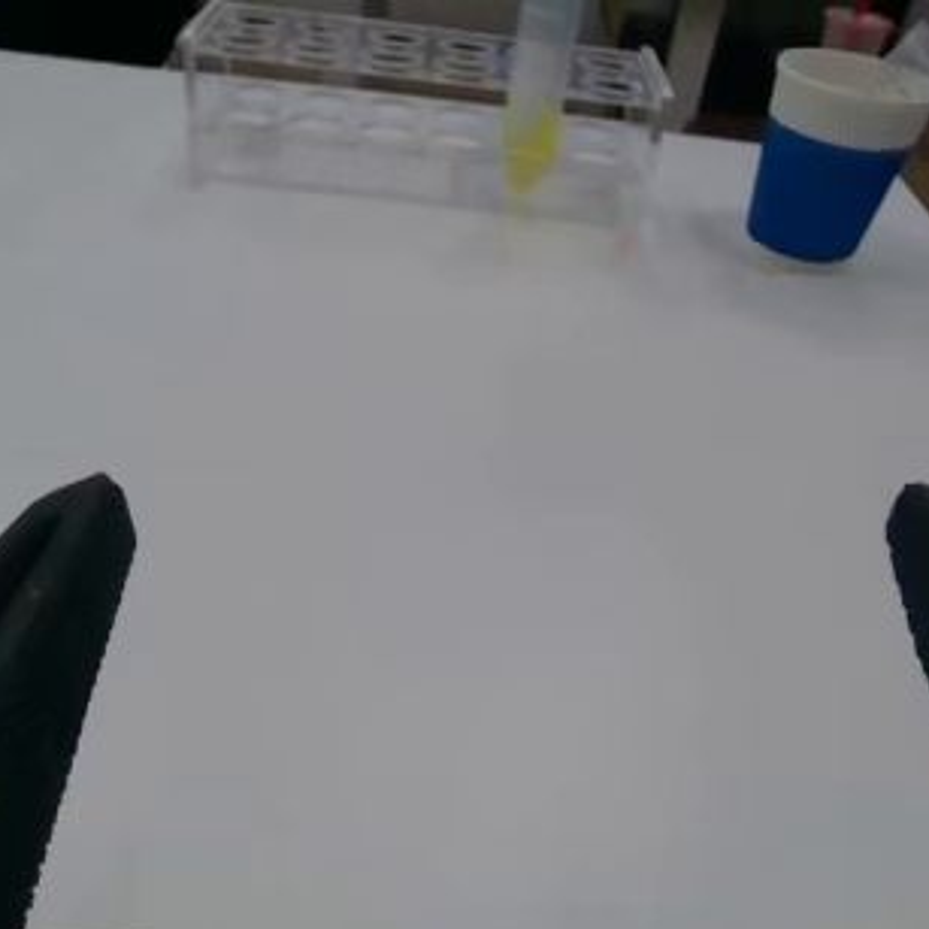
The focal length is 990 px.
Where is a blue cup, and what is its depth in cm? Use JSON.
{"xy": [851, 107], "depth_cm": 44.4}
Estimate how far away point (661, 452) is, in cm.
38.3
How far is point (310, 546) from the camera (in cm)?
32.5
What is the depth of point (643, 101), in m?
0.506
